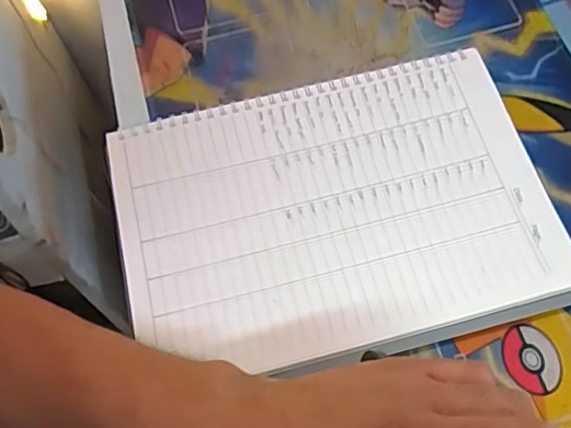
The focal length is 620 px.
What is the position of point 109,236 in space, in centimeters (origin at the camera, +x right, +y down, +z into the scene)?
(-27.1, 4.0, 99.9)

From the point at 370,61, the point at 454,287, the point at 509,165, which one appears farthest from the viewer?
the point at 370,61

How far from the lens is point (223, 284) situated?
36.4 centimetres

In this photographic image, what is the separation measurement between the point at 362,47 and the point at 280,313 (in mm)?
214

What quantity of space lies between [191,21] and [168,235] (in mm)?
186

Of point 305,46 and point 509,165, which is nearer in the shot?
point 509,165

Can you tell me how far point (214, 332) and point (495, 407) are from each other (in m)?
0.18

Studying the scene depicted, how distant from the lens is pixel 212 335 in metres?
0.35

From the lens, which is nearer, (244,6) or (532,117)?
(532,117)

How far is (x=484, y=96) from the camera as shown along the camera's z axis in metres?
0.40

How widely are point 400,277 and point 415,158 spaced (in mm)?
84

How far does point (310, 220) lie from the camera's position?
0.38m

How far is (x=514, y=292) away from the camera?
13.26 inches

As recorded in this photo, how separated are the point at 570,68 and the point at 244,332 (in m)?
0.29

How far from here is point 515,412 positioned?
0.21 meters

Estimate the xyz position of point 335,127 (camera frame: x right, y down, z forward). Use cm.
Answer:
(3.5, -5.6, 41.1)

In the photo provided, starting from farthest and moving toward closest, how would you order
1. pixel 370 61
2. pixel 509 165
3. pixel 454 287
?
pixel 370 61, pixel 509 165, pixel 454 287

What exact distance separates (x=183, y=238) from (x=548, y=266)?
0.22 metres

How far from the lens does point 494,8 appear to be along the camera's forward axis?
46.2cm

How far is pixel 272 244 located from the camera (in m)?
0.38

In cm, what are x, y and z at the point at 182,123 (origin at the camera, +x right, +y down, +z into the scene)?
(-6.5, -5.8, 42.1)

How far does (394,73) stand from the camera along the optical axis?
1.391ft

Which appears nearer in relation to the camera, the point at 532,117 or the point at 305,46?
the point at 532,117
